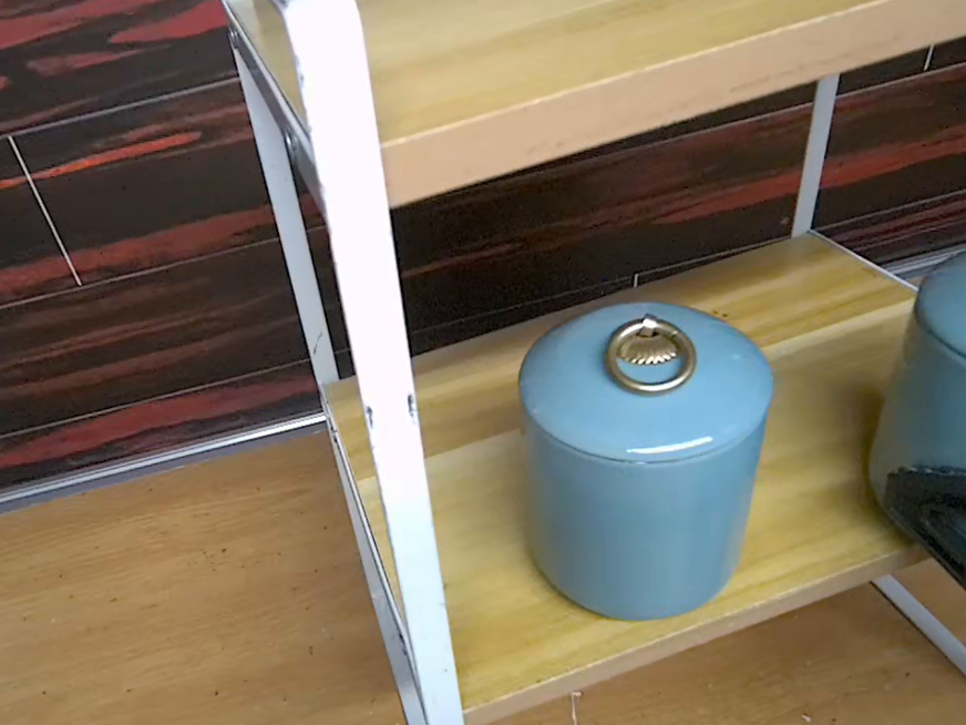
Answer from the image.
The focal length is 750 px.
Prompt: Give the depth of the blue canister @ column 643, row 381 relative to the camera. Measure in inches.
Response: 8.3 inches

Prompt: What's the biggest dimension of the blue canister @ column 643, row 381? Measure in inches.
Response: 3.8 inches

